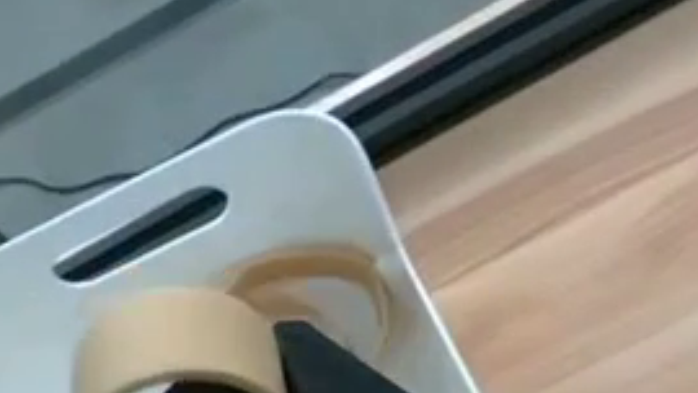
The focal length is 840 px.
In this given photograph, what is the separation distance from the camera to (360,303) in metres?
0.232

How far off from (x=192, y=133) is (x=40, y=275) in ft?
4.053

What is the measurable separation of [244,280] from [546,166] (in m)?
0.111

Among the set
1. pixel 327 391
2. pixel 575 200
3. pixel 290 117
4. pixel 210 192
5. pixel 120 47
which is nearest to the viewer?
pixel 327 391

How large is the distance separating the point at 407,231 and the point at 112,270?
0.334 feet

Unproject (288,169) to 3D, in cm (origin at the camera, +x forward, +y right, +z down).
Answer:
(23.4, -1.7, -0.8)

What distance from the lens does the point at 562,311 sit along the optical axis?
0.881 feet

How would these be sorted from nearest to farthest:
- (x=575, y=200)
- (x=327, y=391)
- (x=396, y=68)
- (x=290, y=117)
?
(x=327, y=391), (x=290, y=117), (x=575, y=200), (x=396, y=68)

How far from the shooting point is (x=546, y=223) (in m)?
0.284

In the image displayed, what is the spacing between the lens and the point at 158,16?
5.341 feet

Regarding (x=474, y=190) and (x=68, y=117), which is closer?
(x=474, y=190)

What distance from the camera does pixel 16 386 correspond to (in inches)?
9.53

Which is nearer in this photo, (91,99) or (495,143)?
(495,143)

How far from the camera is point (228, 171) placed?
23.3 centimetres

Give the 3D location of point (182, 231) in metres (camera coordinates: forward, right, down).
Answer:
(0.251, -0.051, 0.011)

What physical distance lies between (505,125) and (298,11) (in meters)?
1.276

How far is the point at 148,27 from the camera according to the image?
5.315 feet

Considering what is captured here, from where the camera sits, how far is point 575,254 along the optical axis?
276 mm

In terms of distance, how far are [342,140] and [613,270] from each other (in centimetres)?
10.1

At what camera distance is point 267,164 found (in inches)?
9.17

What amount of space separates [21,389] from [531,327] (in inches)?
6.18

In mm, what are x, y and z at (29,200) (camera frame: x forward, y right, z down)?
(1463, -584, 6)

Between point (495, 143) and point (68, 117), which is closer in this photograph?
point (495, 143)
